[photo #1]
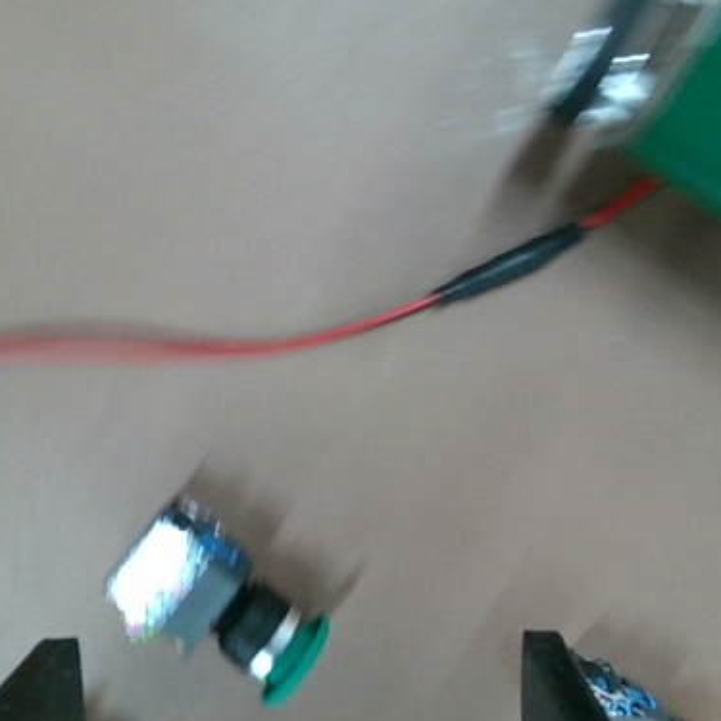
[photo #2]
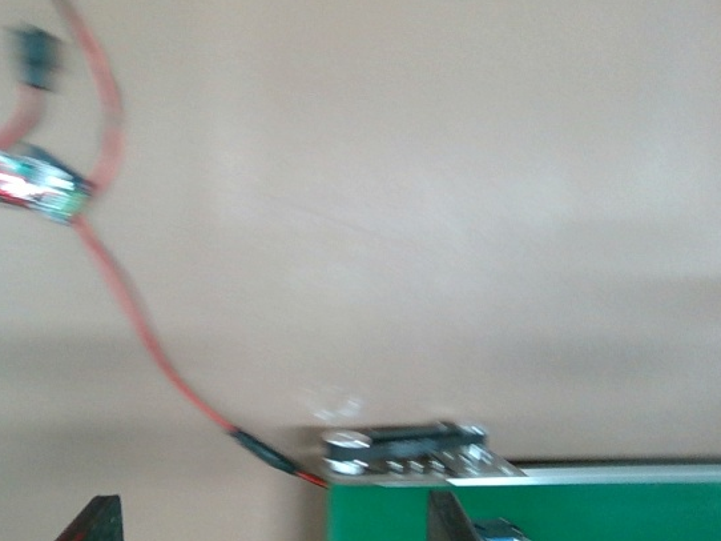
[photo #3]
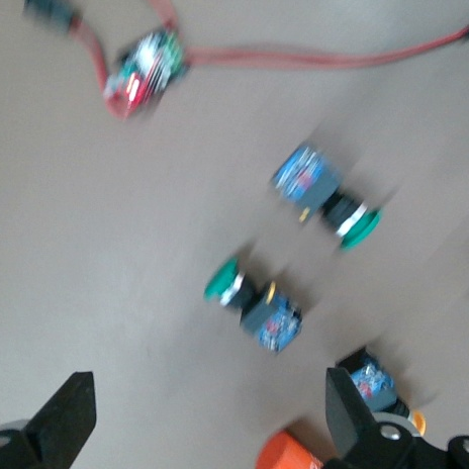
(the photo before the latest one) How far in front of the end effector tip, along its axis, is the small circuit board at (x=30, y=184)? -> 195 millimetres
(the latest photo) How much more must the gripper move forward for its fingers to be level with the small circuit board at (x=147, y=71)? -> 134 millimetres
